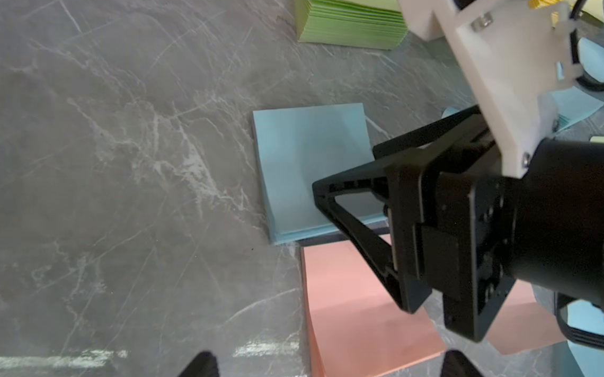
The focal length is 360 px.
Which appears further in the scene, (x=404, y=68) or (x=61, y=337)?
(x=404, y=68)

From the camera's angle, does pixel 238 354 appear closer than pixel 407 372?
Yes

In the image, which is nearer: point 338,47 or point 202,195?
point 202,195

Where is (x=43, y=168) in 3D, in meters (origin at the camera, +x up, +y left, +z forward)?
(0.010, 0.126, 0.187)

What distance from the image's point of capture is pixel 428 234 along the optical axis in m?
0.131

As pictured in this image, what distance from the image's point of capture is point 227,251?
20.9 cm

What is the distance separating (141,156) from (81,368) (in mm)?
99

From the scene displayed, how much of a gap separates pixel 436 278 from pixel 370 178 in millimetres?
48

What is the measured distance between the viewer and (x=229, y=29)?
0.223 m

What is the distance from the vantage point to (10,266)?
18.0 cm

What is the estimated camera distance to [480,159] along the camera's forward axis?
125 millimetres

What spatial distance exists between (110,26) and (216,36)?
0.185ft

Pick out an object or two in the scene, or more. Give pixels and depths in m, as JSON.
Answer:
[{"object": "blue page", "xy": [307, 165], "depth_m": 0.229}]

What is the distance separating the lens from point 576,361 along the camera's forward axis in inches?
10.38

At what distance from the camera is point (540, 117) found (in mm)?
131

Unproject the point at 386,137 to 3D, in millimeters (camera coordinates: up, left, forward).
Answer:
(35, -62, 251)

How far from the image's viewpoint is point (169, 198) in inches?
7.99

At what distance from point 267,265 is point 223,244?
0.092 ft
